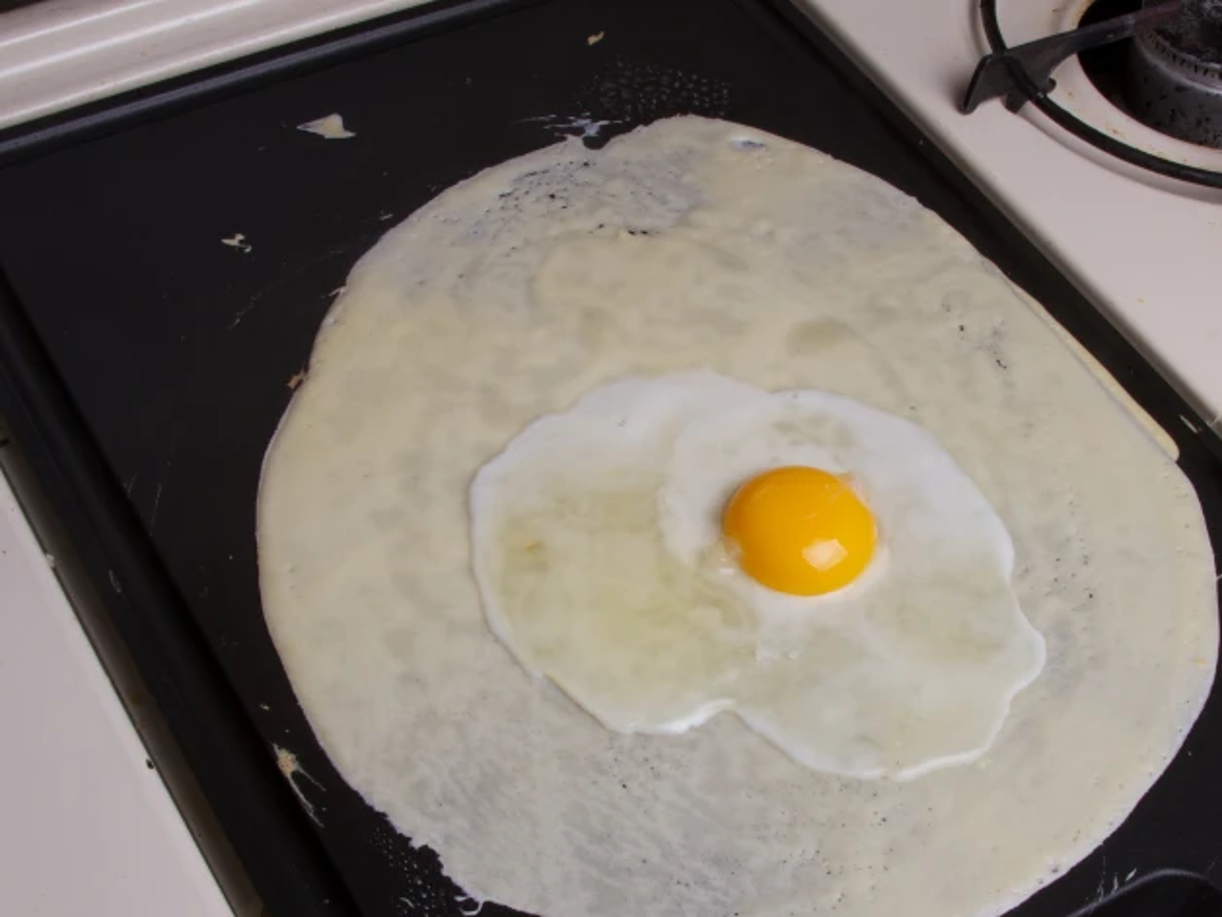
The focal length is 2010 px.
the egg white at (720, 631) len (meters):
0.155
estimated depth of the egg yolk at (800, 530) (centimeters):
51.4
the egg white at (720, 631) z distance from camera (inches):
20.4
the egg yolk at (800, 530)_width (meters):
0.039
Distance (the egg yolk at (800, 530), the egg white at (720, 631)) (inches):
1.3
